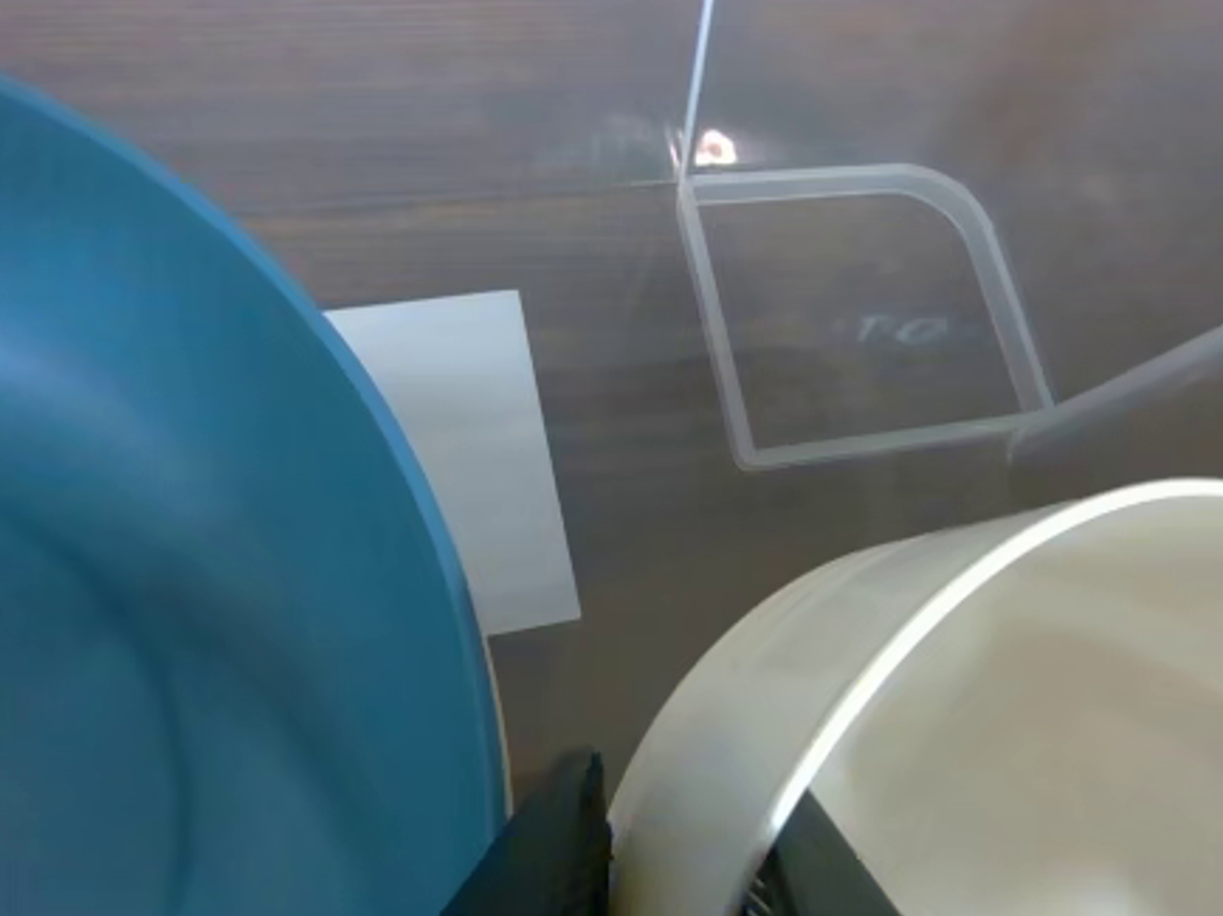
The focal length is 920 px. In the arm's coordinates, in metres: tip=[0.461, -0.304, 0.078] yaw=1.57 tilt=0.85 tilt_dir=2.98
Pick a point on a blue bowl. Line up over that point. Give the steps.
Blue bowl: at (142, 748)
Where the gripper would land: (594, 808)
Gap right in the picture ≈ -0.071 m
Gap up in the picture ≈ 0.007 m
Picture right, in the arm's axes = (cos(yaw), sin(yaw)) = (cos(1.57), sin(1.57)) = (0.001, 1.000)
Picture up, in the arm's axes = (-sin(yaw), cos(yaw)) = (-1.000, 0.001)
Move = gap right * picture right + gap up * picture up = -0.071 * (0.001, 1.000) + 0.007 * (-1.000, 0.001) = (-0.007, -0.071) m
Target = tip + move = (0.461, -0.304) + (-0.007, -0.071) = (0.454, -0.375) m
Length of the move = sqrt((-0.007)^2 + (-0.071)^2) = 0.071 m
Lined up already (within 0.02 m)? 0.071 >= 0.02, so no
